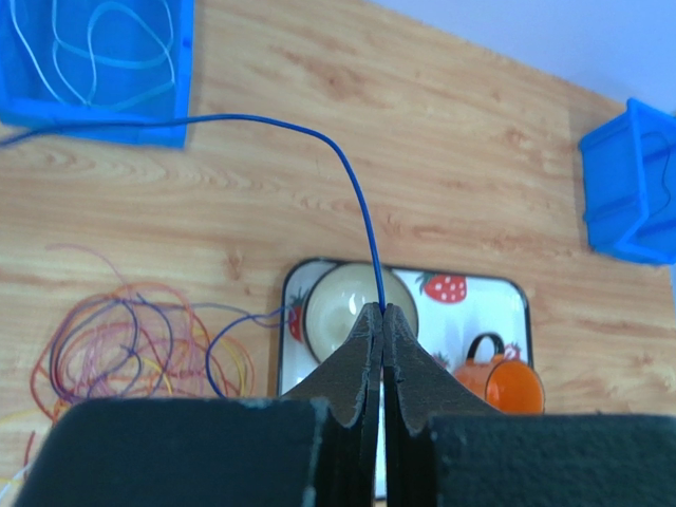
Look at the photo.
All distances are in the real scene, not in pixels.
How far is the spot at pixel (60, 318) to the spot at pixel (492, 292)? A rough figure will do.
50 cm
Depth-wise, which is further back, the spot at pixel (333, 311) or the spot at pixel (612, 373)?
the spot at pixel (612, 373)
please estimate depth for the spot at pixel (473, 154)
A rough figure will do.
68 cm
